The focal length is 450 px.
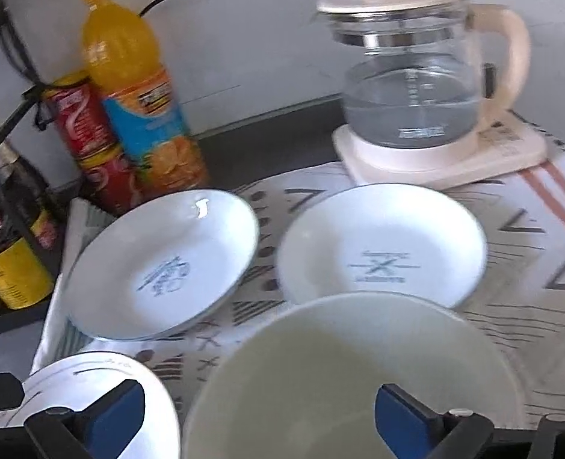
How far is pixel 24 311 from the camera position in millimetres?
423

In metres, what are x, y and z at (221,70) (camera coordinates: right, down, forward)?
(-0.072, -0.197, 0.527)

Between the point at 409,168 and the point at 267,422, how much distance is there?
295 mm

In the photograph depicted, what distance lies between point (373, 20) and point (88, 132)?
33.1cm

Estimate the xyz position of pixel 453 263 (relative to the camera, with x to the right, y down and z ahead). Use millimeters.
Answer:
(141, 25, 351)

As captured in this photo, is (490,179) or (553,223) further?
(490,179)

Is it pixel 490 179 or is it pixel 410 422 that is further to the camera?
pixel 490 179

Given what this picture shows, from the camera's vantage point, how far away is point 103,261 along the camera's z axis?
17.49 inches

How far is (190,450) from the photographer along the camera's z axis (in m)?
0.180

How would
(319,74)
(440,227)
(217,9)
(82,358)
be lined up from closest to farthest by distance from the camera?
(82,358) → (440,227) → (217,9) → (319,74)

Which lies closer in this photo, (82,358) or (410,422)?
(410,422)

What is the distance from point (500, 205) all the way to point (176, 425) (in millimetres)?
348

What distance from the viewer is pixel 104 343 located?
0.380 meters

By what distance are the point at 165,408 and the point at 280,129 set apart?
38.2 cm

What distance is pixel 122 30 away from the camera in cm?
40.4

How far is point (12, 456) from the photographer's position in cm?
7.1

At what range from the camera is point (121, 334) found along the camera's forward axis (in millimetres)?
370

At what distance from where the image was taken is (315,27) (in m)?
0.513

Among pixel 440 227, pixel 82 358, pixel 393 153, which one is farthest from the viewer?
pixel 393 153

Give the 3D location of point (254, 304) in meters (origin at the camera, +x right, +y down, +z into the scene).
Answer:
(-0.024, 0.063, 0.379)

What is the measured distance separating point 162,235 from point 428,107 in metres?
0.298

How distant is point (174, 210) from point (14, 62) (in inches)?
10.96

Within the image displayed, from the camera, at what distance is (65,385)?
32.9cm
